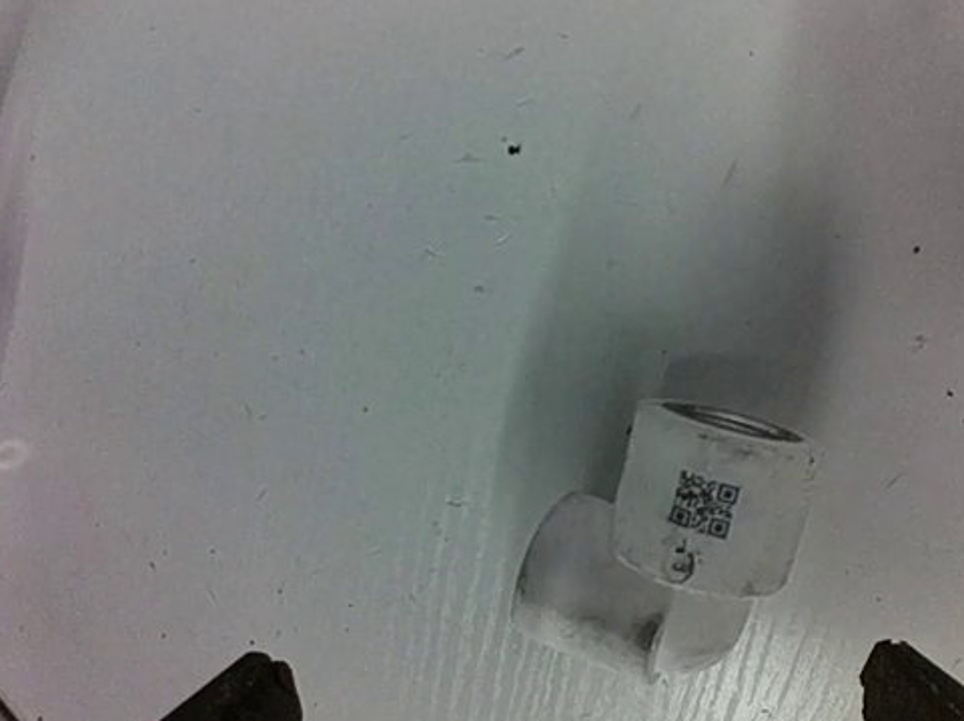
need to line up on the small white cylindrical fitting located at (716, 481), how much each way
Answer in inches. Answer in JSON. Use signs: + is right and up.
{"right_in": 0.9, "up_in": 0.7}
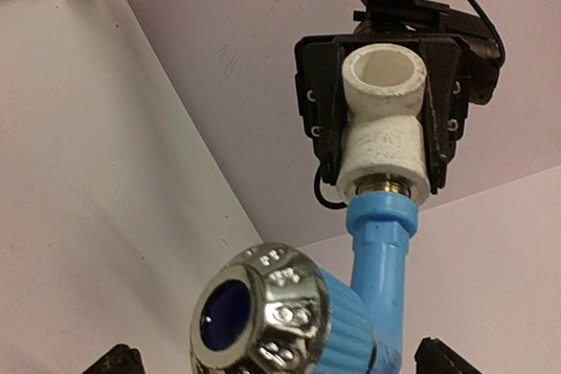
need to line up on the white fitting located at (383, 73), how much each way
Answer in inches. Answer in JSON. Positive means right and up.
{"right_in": 1.7, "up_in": 2.6}
